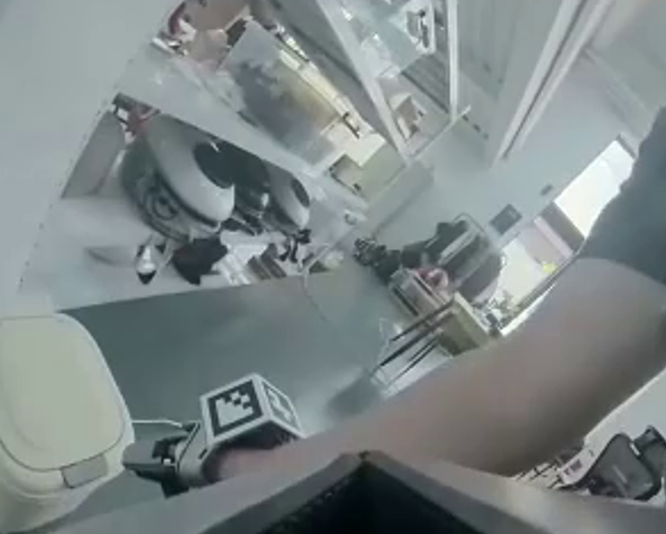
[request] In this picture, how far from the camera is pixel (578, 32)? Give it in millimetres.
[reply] 1825 millimetres
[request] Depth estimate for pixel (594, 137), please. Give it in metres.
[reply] 4.103 metres
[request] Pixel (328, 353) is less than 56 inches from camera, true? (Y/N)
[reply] N
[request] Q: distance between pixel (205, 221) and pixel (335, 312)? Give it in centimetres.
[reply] 142.2 centimetres
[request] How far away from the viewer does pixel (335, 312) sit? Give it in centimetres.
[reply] 234.1 centimetres
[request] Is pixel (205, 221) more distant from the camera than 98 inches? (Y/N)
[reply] N
